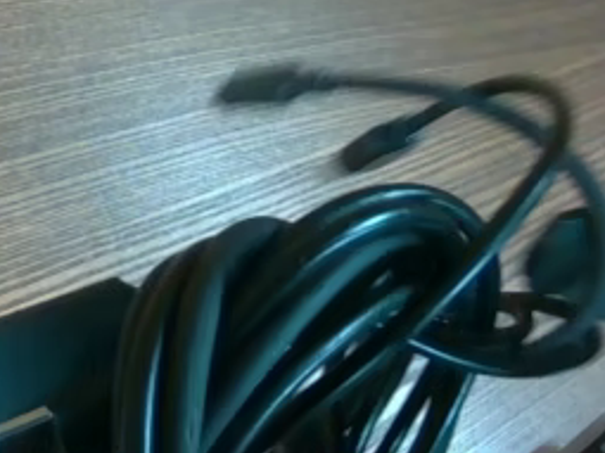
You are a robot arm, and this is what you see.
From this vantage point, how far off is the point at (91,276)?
Maybe 29.4 cm.

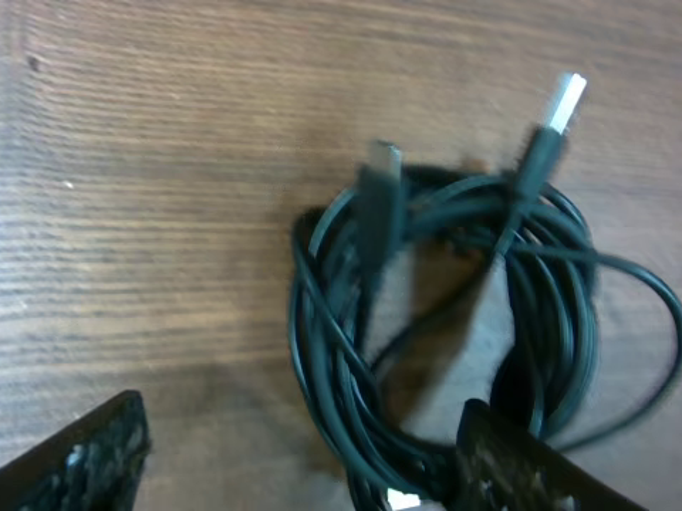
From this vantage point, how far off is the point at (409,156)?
Maybe 15.3 cm.

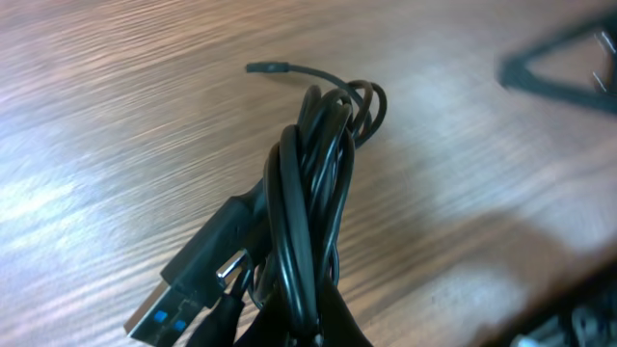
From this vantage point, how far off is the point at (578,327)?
Maybe 29.9 cm.

